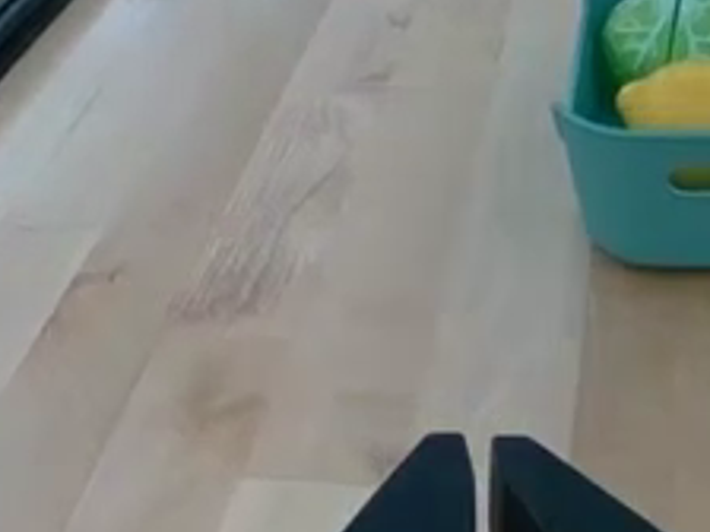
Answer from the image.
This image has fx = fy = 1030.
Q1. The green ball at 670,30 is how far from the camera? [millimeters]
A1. 373

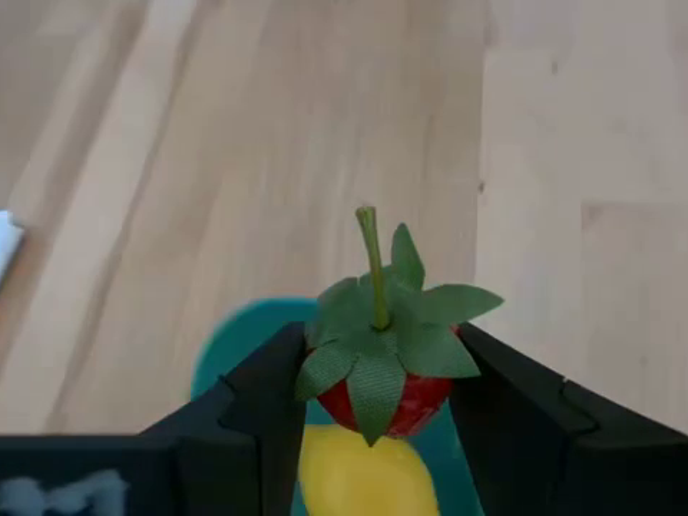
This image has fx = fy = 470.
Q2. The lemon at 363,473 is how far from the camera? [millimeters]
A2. 155

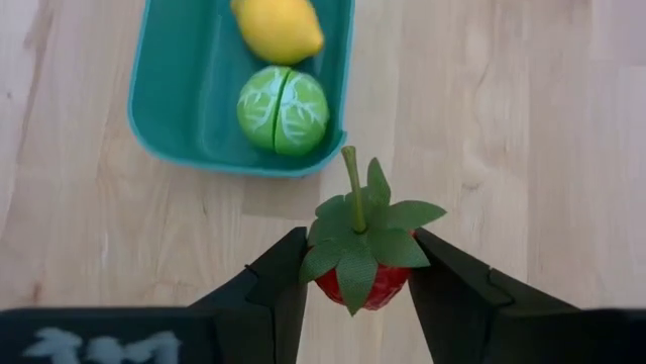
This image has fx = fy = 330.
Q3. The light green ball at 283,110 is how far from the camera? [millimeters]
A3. 173

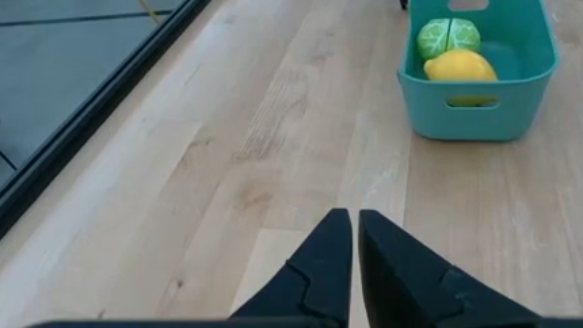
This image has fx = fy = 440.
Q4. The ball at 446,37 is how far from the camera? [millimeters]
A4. 360

